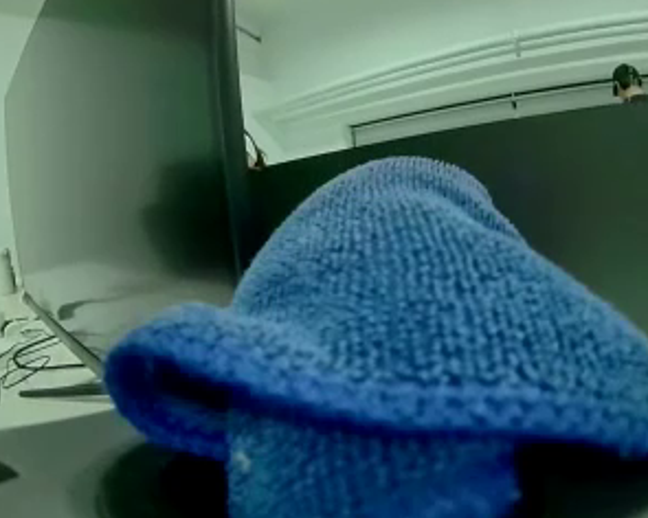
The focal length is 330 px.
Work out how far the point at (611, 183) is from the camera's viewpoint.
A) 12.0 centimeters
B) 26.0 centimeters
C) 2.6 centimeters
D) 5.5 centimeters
A) 12.0 centimeters
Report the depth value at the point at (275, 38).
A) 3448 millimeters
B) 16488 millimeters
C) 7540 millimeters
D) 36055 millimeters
A) 3448 millimeters
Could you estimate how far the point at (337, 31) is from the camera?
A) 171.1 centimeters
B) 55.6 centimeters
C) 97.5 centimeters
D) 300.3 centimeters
D) 300.3 centimeters
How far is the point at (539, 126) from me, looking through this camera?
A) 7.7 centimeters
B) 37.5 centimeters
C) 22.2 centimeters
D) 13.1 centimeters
D) 13.1 centimeters
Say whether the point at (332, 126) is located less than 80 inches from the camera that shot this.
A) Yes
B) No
B) No
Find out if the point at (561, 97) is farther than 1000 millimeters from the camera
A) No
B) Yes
B) Yes
